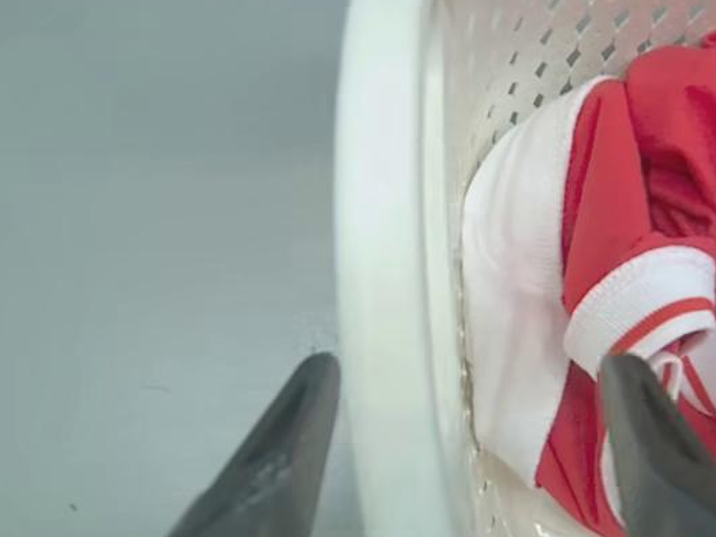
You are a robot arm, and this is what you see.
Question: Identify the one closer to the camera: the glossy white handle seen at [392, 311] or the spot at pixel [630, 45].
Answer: The closer one is the glossy white handle seen at [392, 311].

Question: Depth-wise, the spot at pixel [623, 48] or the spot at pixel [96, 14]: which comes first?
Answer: The spot at pixel [623, 48] is closest.

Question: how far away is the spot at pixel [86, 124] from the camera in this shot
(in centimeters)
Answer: It's roughly 27.8 centimetres from the lens.

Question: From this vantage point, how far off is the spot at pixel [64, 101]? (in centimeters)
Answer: The camera is 28.0 centimetres from the spot at pixel [64, 101].

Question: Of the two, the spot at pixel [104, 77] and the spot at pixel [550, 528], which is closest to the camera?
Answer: It's the spot at pixel [550, 528].

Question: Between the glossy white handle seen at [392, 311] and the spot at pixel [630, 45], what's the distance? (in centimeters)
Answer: Best guess: 15.6 centimetres.

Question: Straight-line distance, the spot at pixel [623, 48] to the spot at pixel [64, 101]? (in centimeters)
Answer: About 20.7 centimetres apart.

